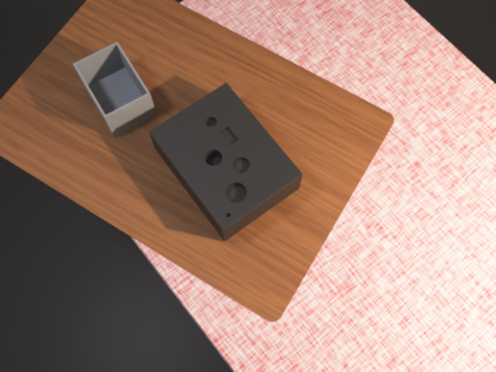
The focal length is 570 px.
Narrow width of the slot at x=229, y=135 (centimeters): 1.4
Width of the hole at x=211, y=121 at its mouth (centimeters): 1.7
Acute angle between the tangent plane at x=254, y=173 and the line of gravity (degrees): 90
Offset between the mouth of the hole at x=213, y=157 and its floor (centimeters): 2.1
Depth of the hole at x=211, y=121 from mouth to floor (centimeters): 0.9
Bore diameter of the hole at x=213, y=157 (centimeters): 2.5
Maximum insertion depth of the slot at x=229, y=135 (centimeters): 0.4
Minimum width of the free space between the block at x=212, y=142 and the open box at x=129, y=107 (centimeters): 4.6
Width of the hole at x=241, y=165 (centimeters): 2.4
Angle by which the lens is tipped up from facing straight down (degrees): 20
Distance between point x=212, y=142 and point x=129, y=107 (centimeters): 13.6
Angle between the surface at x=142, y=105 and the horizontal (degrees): 90
